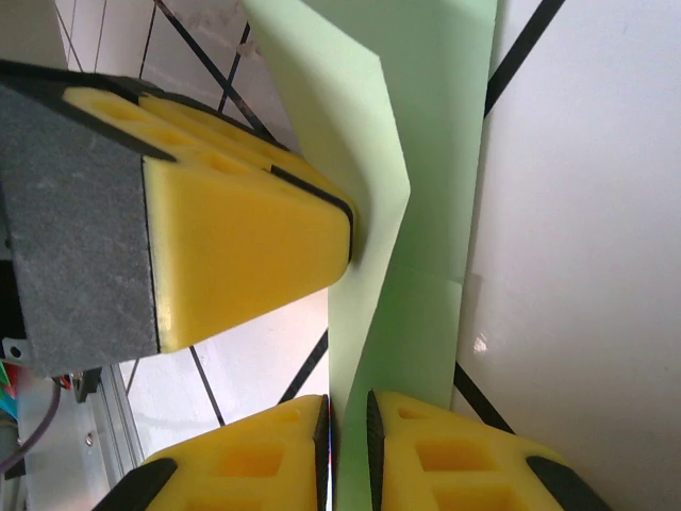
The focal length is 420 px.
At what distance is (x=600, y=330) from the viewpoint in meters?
0.067

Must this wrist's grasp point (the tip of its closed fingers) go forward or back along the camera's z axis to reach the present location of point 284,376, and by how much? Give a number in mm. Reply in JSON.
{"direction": "forward", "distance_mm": 40}

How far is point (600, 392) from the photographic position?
0.221ft

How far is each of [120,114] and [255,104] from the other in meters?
0.068

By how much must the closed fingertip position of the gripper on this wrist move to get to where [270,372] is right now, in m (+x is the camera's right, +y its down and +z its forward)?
(-0.025, 0.003, 0.046)

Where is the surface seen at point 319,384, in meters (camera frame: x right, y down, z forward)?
(-0.006, 0.036, 0.120)

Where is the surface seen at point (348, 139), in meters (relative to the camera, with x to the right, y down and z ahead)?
(0.002, -0.025, 0.089)

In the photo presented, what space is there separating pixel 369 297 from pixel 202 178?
0.135 ft

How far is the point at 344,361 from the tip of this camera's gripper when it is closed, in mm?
12

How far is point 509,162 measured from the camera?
78mm

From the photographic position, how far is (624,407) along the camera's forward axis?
0.214 ft

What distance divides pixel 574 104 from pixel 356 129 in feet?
0.127

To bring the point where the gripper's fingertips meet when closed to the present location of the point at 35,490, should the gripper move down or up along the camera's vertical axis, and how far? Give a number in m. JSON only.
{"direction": "down", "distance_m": 0.273}

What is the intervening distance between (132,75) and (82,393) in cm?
23.6

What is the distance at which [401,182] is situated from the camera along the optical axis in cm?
7.7

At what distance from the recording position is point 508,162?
3.08 inches

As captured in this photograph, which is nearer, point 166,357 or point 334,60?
point 334,60

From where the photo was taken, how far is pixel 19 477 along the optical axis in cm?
63.8

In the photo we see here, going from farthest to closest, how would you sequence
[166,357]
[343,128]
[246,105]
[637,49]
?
[166,357], [246,105], [343,128], [637,49]

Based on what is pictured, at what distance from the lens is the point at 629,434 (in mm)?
65

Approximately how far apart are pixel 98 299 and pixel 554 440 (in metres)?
0.085

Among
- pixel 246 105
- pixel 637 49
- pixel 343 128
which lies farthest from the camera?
pixel 246 105

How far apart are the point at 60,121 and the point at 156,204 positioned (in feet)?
0.068

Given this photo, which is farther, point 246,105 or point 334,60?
point 246,105

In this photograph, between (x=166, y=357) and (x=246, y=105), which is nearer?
(x=246, y=105)

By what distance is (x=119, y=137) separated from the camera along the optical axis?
0.228 feet

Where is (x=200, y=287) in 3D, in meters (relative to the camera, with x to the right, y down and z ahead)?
(-0.025, 0.005, 0.074)
